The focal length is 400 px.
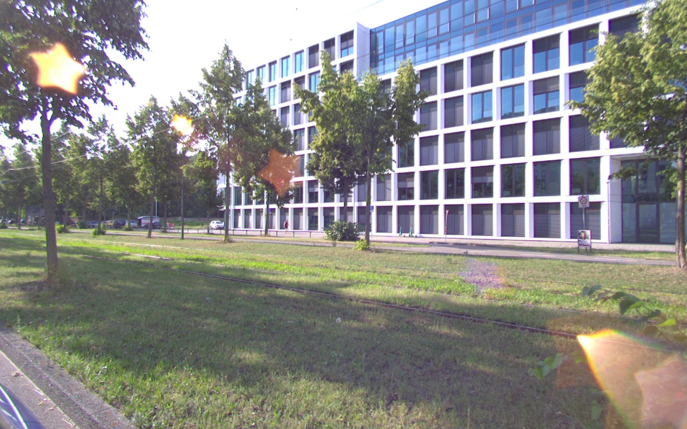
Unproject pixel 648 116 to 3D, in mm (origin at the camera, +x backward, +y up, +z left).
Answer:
(-9979, 2327, -7426)

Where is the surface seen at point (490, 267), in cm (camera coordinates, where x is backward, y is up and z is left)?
(-1178, -149, -423)

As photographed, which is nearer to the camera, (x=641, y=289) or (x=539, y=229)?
(x=641, y=289)

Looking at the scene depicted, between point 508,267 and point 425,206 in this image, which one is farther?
point 425,206

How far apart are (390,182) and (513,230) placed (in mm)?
13379

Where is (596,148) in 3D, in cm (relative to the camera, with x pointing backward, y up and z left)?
(-3172, 503, -1960)

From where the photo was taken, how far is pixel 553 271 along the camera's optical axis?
36.1 ft

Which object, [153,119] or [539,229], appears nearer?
[153,119]

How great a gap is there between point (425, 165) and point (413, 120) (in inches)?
1016

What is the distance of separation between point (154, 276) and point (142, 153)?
2261 cm

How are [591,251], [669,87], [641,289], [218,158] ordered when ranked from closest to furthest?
[641,289]
[669,87]
[591,251]
[218,158]

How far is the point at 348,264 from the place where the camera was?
12.9m

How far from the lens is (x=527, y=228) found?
34.7 meters

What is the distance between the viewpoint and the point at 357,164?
28.5 meters

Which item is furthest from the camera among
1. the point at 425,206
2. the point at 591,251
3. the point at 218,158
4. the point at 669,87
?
the point at 425,206

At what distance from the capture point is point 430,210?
134ft

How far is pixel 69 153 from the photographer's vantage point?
34.4 meters

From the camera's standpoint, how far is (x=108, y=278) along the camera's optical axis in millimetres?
9216

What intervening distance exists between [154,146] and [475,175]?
27779mm

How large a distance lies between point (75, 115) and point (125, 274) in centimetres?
475

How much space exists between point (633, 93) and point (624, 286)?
15.3 ft

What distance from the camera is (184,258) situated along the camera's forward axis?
14.5m

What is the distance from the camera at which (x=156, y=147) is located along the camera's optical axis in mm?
28144
